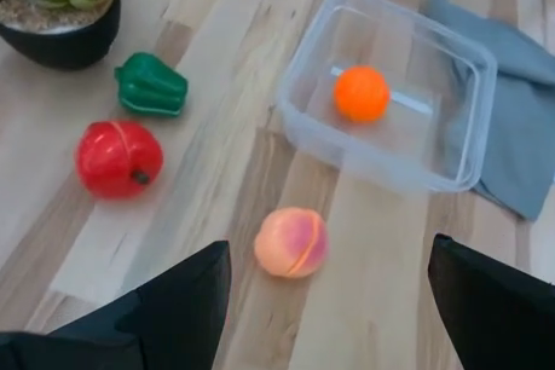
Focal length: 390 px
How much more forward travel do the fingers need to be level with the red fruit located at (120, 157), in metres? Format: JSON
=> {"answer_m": 0.159}
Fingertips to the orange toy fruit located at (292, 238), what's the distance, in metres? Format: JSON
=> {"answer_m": 0.167}
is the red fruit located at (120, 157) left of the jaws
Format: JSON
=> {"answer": true}
